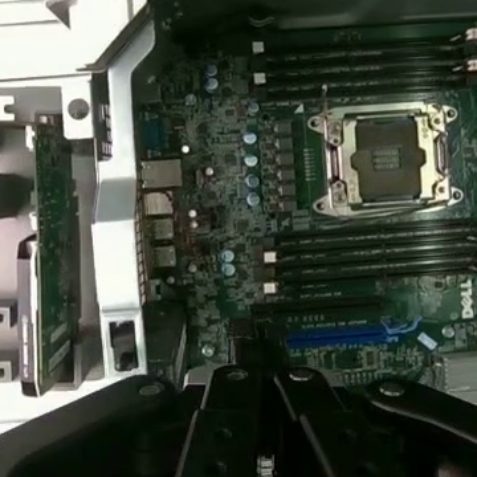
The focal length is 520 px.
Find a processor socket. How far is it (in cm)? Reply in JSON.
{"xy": [387, 155], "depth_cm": 35.4}
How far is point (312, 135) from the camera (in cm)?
35.5
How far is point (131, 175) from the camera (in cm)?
22.0
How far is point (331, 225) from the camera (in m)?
0.356
